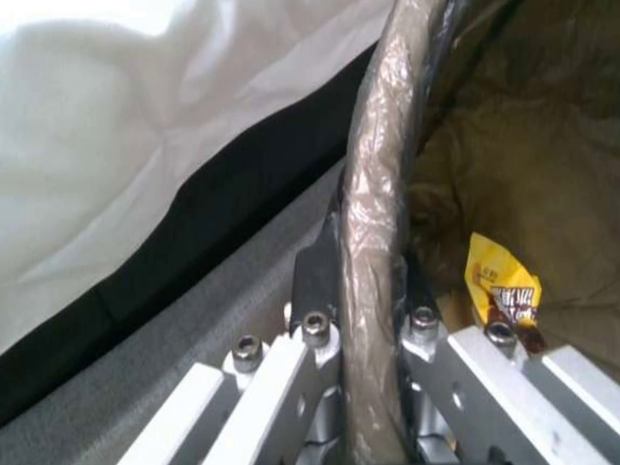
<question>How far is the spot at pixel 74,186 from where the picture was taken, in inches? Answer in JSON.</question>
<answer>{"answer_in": 6}</answer>
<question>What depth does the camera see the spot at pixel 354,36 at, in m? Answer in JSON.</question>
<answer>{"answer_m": 0.28}</answer>
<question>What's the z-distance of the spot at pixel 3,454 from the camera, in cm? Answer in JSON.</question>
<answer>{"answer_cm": 24}</answer>
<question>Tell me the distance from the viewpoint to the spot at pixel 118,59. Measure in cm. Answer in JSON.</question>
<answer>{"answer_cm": 14}</answer>
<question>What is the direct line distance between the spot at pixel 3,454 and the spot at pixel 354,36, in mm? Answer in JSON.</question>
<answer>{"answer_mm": 340}</answer>
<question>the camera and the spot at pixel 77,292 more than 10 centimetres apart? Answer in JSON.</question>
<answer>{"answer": true}</answer>
